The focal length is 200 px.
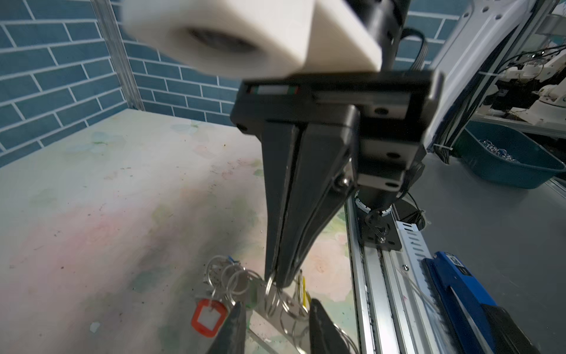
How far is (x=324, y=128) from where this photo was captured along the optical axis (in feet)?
0.289

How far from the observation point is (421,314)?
268 millimetres

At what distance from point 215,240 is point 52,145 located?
0.504m

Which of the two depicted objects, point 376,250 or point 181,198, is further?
point 181,198

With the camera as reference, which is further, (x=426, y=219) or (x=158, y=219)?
(x=426, y=219)

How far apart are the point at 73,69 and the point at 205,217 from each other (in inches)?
22.01

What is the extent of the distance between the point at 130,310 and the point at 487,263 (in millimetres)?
548

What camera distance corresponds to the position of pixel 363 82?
0.083 metres

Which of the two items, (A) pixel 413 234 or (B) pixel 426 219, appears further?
(B) pixel 426 219

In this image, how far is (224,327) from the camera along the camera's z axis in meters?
0.076

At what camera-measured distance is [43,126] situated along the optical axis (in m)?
0.481

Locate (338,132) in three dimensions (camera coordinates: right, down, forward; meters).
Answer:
(0.027, -0.024, 0.085)

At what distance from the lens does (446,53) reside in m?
0.272

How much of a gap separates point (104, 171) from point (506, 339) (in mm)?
669

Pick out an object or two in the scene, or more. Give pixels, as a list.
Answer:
- red tag (210, 317)

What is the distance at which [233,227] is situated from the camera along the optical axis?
34.6 cm

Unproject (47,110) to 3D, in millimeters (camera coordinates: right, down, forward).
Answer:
(-555, -192, 484)

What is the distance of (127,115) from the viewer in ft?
2.092
